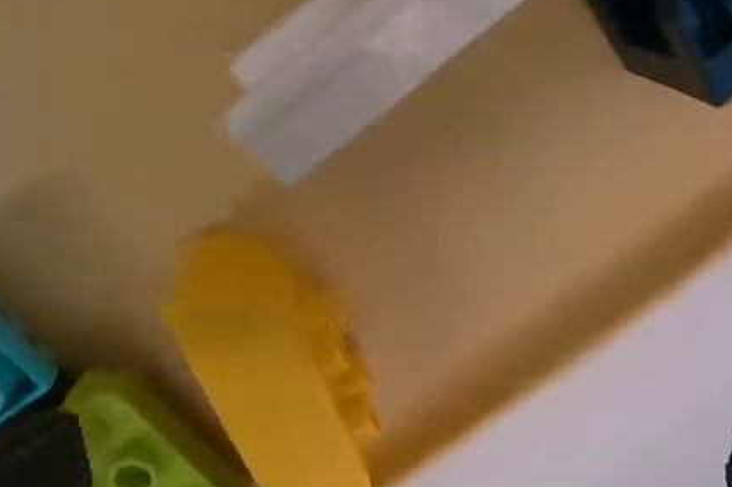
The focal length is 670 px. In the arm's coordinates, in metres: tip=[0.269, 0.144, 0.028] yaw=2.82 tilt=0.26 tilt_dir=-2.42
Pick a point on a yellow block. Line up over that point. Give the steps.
Yellow block: at (259, 330)
Spot straight below the gripper: (376, 294)
Gap right in the picture ≈ -0.023 m
Gap up in the picture ≈ 0.007 m, ignoring height (the point only appears below the landing spot because of the viewpoint)
Picture right, in the arm's axes = (cos(yaw), sin(yaw)) = (cos(2.82), sin(2.82)) = (-0.949, 0.316)
Picture up, in the arm's axes = (-sin(yaw), cos(yaw)) = (-0.316, -0.949)
Move = gap right · picture right + gap up · picture up = -0.023 · (-0.949, 0.316) + 0.007 · (-0.316, -0.949) = (0.020, -0.014) m
New position = tip + move = (0.269, 0.144) + (0.020, -0.014) = (0.289, 0.130) m
Distance to move = √(0.020² + (-0.014)²) = 0.024 m
Lined up before the move (within 0.02 m)? 0.024 ≥ 0.02, so no
